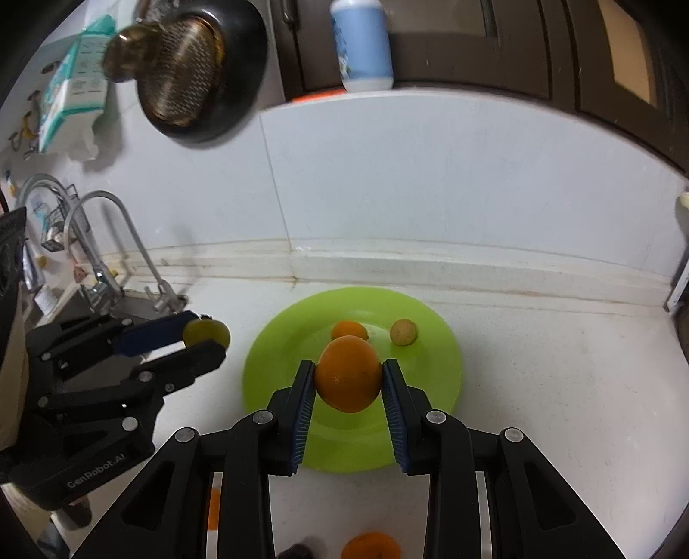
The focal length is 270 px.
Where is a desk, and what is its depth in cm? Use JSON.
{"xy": [560, 386], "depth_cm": 20.4}
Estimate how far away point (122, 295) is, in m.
0.470
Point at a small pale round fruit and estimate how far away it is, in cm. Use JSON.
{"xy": [404, 331], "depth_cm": 26.2}
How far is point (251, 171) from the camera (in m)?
0.305
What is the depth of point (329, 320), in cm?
31.0
